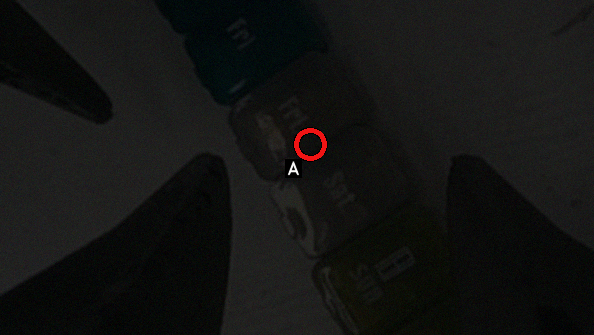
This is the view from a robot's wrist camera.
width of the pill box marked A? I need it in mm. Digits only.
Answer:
28
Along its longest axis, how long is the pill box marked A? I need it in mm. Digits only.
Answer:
44
